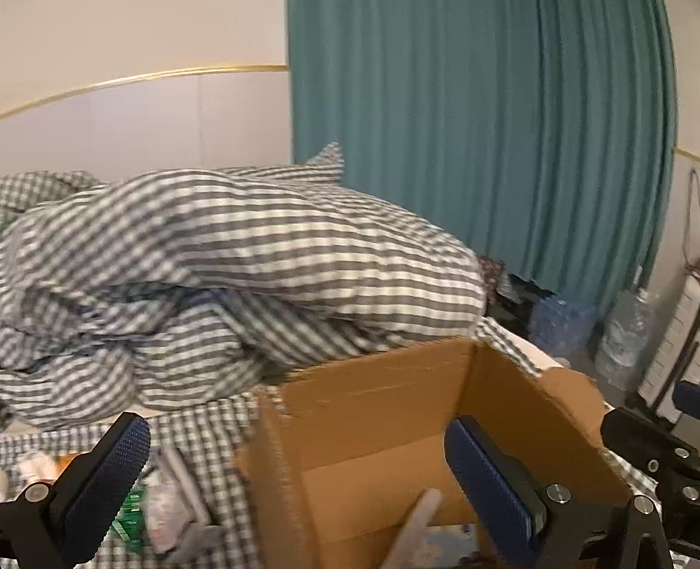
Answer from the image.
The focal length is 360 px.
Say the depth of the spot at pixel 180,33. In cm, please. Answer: 91.7
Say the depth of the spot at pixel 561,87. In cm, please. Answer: 169.8
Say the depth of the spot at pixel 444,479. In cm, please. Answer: 37.1
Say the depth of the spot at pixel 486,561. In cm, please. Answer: 26.3
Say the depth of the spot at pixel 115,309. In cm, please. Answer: 38.2
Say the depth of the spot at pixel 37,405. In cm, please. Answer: 35.2
